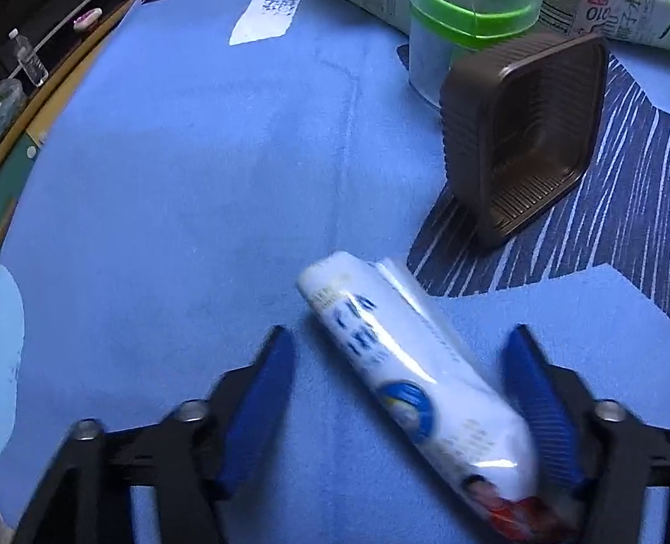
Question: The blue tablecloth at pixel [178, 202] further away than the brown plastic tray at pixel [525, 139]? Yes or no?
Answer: yes

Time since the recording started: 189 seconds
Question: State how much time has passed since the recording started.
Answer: 189 seconds

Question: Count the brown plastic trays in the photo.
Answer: There is one brown plastic tray.

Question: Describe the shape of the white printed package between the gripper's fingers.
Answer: Long and narrow, like a tube

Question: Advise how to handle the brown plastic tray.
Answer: Grip it gently by its sides, since its thin plastic walls could bend or crush.

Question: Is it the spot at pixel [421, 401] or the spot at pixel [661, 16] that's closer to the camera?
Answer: the spot at pixel [421, 401]

